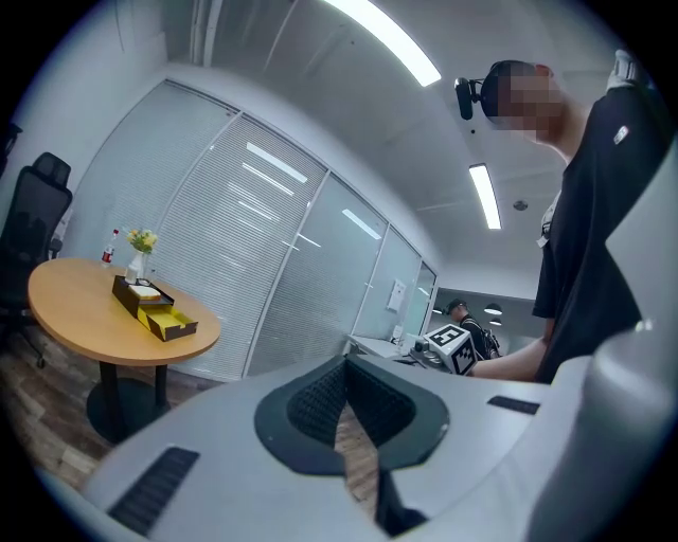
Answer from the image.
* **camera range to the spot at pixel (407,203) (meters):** 2.5
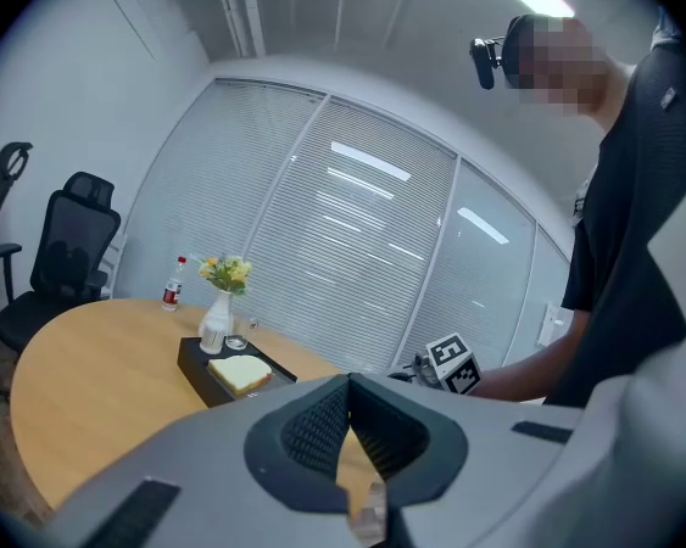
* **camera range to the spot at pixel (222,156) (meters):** 1.0
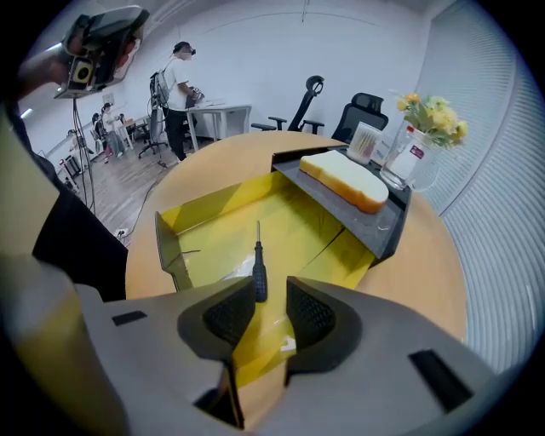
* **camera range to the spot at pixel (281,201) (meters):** 0.2
